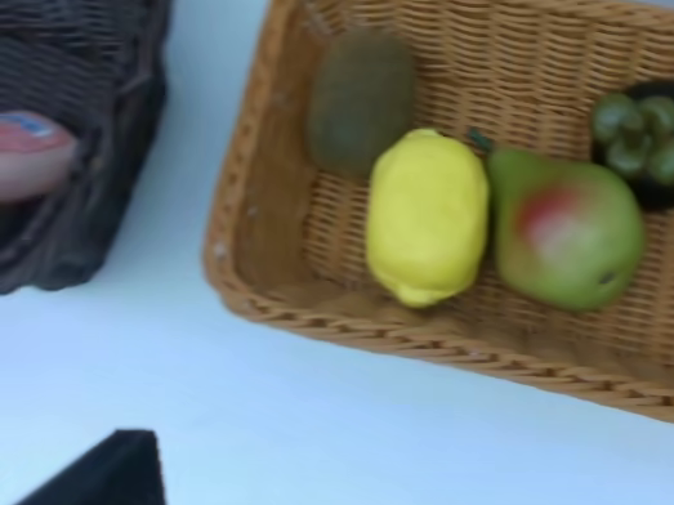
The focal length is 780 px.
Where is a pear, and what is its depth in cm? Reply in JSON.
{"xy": [568, 227], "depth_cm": 37.2}
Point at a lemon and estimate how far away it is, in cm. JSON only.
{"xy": [431, 190], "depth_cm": 37.6}
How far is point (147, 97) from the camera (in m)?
0.405
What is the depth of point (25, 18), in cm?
44.4
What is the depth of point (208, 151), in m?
0.440
